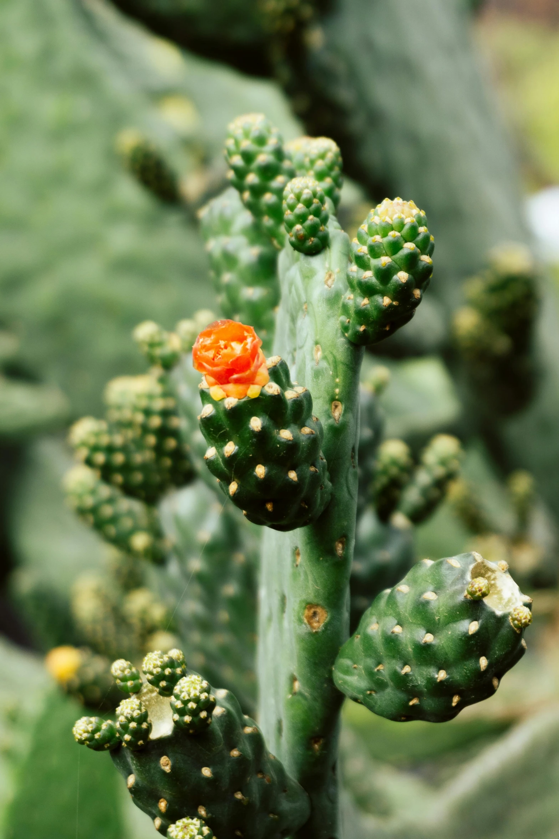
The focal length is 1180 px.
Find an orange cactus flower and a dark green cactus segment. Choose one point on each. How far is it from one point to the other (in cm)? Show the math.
Orange cactus flower: at (230, 360), depth ≈ 33.2 cm
Dark green cactus segment: at (435, 642), depth ≈ 36.0 cm
Gap in the image plane ≈ 10.5 cm
Depth gap = 36.0 - 33.2 = 2.8 cm
Straight-line distance = sqrt(gap in the image plane^2 + depth gap^2) = sqrt(10.5^2 + 2.8^2) = 10.9 cm
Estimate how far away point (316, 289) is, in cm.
39.2
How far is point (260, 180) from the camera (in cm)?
45.5
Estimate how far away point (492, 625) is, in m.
0.354
